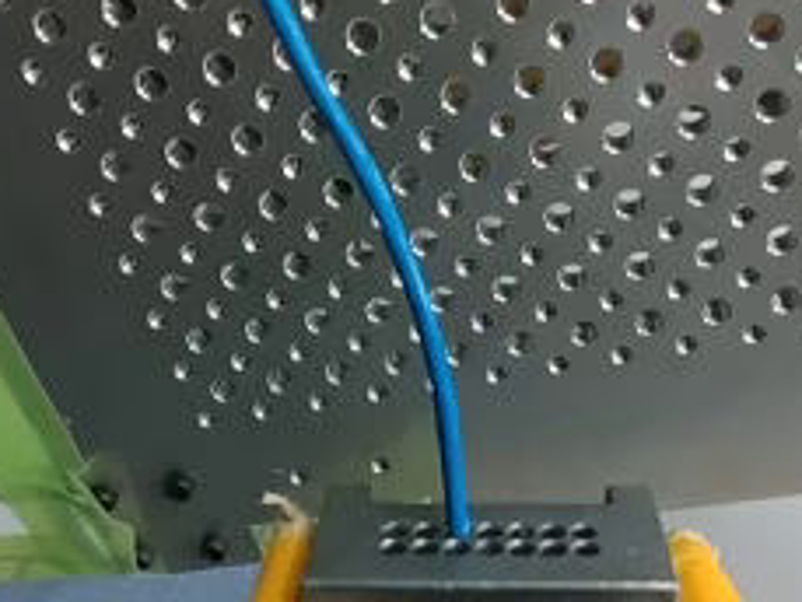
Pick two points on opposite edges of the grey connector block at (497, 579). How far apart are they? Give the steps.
Real size ≈ 3.9 cm
Endpoints: (306, 579), (674, 579)
Size in pixels = 674 - 306 = 368 px
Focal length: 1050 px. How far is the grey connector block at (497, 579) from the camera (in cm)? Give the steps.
Distance from the camera = focal length * real size / size in pixels = 1050 * 3.9 / 368 = 11.1 cm
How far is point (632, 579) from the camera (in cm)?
11.2
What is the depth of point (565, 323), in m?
0.319
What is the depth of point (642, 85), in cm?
27.3
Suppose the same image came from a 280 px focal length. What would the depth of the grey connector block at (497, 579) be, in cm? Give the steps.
Distance from the camera = focal length * real size / size in pixels = 280 * 3.9 / 368 = 3.0 cm
